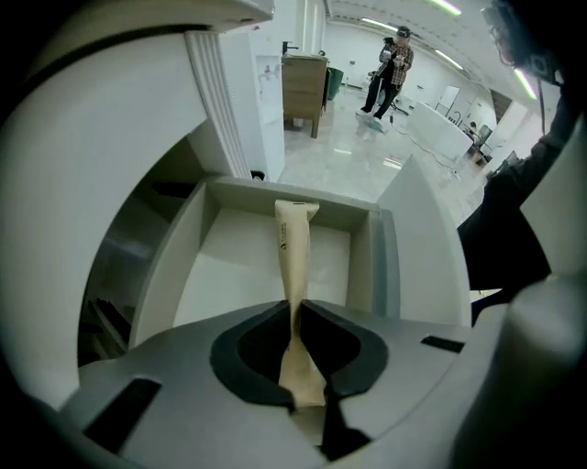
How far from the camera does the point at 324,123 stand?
60.01 inches

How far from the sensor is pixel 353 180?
1028 millimetres

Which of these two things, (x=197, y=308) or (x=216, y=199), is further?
(x=216, y=199)

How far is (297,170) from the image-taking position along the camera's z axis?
1049mm

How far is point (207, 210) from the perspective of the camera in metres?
0.178

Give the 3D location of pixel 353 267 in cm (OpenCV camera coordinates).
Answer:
(7.5, 4.3, 16.5)

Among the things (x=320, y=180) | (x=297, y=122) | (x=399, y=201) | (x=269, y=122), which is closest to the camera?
(x=399, y=201)

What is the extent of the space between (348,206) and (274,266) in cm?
11.8

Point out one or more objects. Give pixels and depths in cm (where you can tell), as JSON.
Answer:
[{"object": "slim tan paper-wrapped packet", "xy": [295, 248]}, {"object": "open white drawer", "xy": [341, 215], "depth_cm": 17.4}]

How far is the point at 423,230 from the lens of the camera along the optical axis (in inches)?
3.30

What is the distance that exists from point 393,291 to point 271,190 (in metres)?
0.163

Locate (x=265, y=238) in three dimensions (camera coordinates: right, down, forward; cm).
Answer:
(-4.0, 0.7, 19.1)

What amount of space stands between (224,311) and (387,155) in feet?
6.225

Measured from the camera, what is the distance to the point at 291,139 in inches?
50.18

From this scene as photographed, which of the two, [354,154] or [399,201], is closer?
[399,201]

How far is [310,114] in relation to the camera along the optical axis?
3.463 ft

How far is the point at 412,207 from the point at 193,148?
257 millimetres

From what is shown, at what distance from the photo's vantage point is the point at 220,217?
0.660 feet
